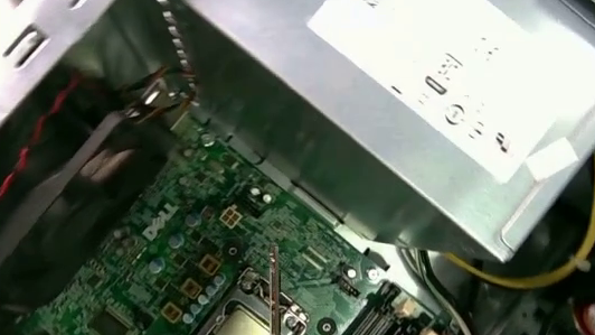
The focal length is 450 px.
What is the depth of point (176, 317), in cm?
26.7
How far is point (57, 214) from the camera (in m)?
0.155
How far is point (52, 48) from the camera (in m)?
0.119
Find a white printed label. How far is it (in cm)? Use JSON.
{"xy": [404, 18], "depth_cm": 13.7}
